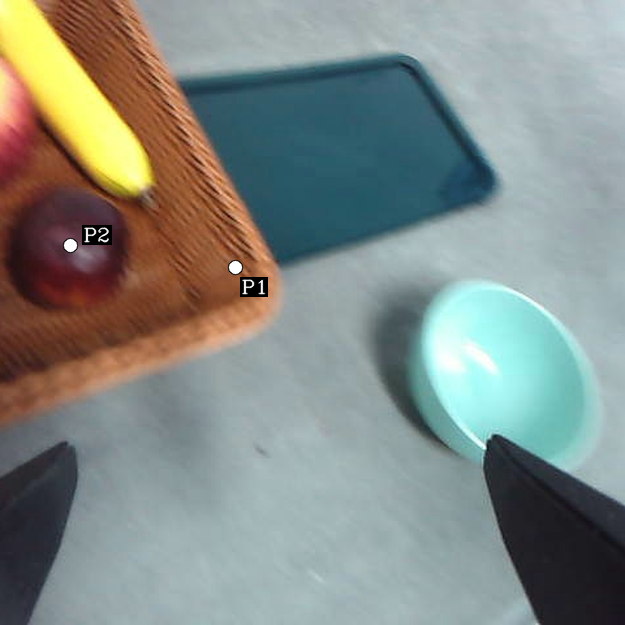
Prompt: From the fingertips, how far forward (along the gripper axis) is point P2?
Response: Looks like 17.8 centimeters.

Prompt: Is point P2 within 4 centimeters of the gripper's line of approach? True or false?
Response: false

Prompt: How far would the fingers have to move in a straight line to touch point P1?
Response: The fingertips are 22.4 centimeters from point P1.

